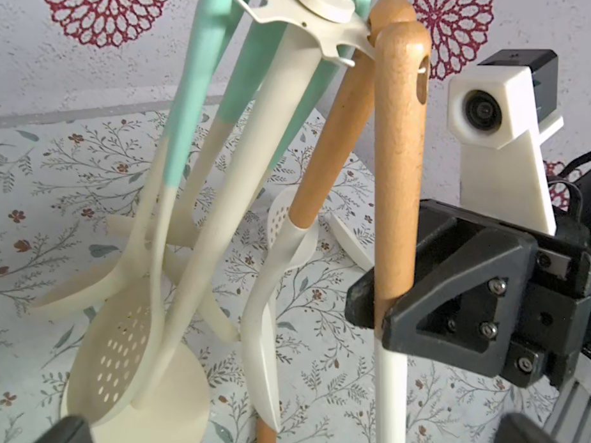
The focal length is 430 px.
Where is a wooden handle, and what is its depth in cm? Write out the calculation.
Position in the image: (405, 45)
Edge pixels: (401, 295), (403, 23)
Apparent span = sqrt((403 - 401)**2 + (295 - 23)**2) = 272 px
Actual span ~ 10.0 cm
Depth = focal length * actual span / apparent span = 430 * 10.0 / 272 = 15.8 cm
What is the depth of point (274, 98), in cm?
19.4
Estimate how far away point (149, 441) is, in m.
0.41
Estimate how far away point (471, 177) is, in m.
0.23
